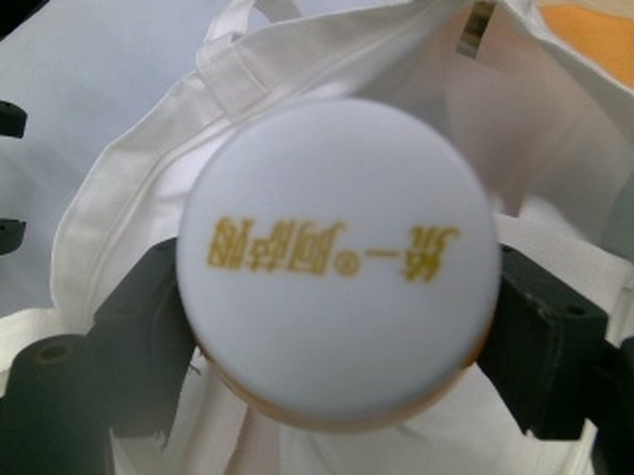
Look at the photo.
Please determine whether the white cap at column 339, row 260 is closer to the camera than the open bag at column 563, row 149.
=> Yes
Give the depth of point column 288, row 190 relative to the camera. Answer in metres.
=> 0.08
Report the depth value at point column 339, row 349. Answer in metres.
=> 0.07
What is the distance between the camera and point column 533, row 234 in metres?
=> 0.17
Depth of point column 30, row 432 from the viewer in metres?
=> 0.05
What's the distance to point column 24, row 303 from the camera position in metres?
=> 0.29
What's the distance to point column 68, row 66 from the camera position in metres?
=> 0.34
